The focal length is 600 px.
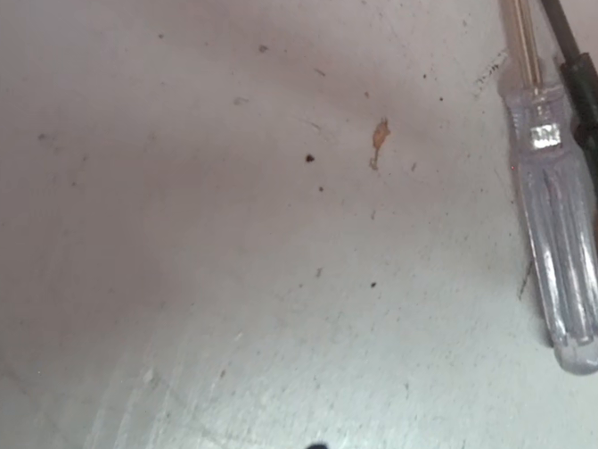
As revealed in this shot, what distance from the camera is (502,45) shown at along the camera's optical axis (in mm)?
145

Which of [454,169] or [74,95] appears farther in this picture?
[454,169]

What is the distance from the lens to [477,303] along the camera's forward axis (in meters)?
0.154

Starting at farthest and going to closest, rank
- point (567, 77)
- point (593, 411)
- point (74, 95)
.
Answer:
point (593, 411) > point (567, 77) > point (74, 95)

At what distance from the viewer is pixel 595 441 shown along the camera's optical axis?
17.3 centimetres

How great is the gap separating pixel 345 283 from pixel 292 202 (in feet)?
0.071

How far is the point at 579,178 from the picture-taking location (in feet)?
0.483

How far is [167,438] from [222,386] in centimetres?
1.2

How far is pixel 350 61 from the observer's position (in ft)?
0.442

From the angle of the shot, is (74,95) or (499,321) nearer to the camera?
(74,95)

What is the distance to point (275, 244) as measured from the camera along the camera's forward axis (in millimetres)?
137

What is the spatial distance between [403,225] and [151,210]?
0.175ft

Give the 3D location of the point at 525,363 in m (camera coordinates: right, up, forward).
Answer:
(0.062, -0.037, 0.161)

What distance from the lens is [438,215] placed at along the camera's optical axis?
0.146 metres

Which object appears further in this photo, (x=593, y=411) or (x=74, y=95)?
(x=593, y=411)

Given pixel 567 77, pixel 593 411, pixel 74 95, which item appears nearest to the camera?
pixel 74 95

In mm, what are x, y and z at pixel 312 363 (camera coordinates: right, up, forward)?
(5, -28, 143)

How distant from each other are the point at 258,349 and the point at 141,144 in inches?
1.81

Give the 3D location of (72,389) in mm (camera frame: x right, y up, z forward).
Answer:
(-38, -27, 131)

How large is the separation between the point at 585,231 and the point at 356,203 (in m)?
0.064

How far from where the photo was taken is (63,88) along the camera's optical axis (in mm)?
122

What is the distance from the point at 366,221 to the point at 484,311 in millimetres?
41

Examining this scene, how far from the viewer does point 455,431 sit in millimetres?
157
